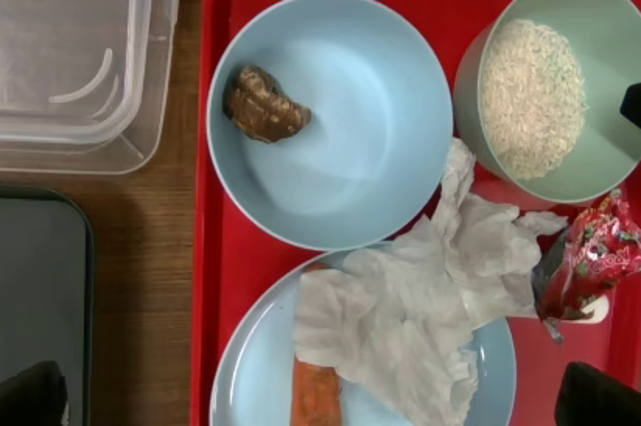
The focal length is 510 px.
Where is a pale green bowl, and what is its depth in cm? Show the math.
Position in the image: (570, 3)
Endpoints: (496, 22), (637, 163)
Apparent size = sqrt((637 - 496)**2 + (163 - 22)**2) = 199 px
Actual size ~ 11.4 cm
Distance = focal length * actual size / apparent size = 510 * 11.4 / 199 = 29.2 cm
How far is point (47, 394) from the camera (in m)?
0.089
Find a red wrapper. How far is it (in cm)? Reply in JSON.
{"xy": [612, 252], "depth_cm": 33.4}
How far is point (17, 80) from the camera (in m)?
0.239
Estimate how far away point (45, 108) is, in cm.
24.4
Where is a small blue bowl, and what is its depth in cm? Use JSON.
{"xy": [335, 185], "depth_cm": 28.4}
